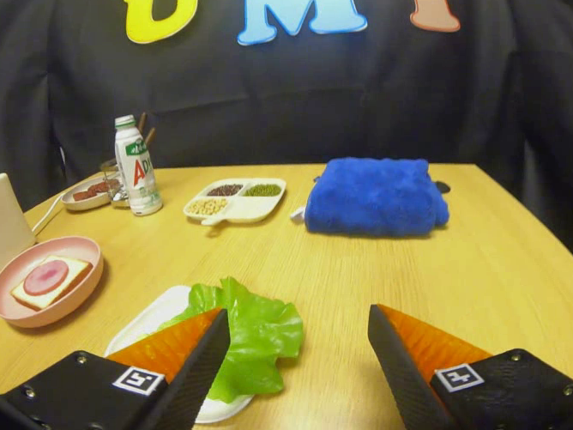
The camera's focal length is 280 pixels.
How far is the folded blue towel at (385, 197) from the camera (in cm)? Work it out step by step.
Real span ≈ 18.4 cm
Edges: (308, 196), (443, 199)
Apparent span = √((443 − 308)² + (199 − 196)²) = 135 px
Distance = focal length × real span / apparent span = 280 × 18.4 / 135 = 38.2 cm
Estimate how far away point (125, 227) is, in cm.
44.1
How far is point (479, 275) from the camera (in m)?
0.252
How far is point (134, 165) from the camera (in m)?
0.438
